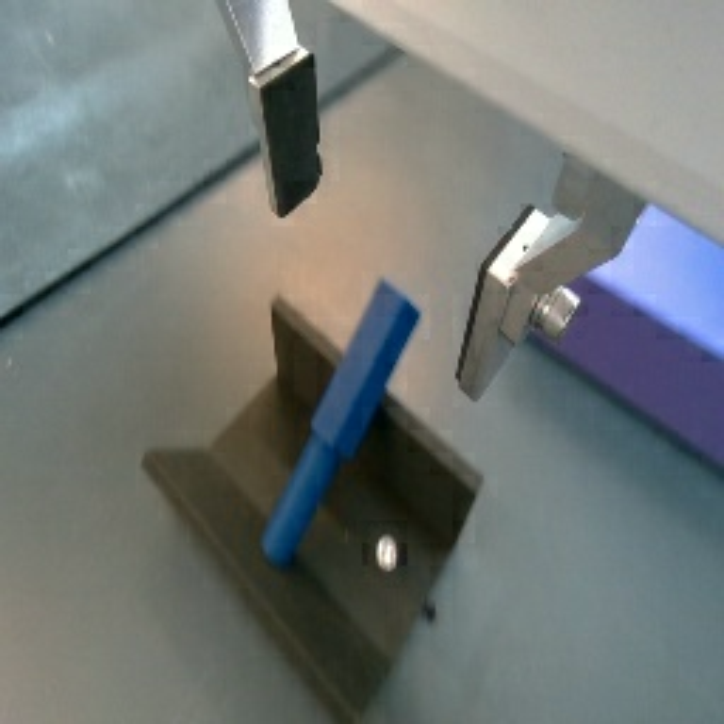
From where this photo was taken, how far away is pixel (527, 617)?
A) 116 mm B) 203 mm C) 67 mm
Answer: B) 203 mm
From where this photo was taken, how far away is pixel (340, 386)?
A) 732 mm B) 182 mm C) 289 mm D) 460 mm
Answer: B) 182 mm
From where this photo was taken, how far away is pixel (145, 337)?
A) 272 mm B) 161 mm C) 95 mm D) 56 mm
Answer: A) 272 mm
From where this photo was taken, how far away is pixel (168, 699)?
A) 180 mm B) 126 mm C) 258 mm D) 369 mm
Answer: A) 180 mm
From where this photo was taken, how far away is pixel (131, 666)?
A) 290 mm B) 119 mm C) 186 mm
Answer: C) 186 mm
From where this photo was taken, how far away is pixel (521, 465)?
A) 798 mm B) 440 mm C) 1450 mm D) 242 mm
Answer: D) 242 mm
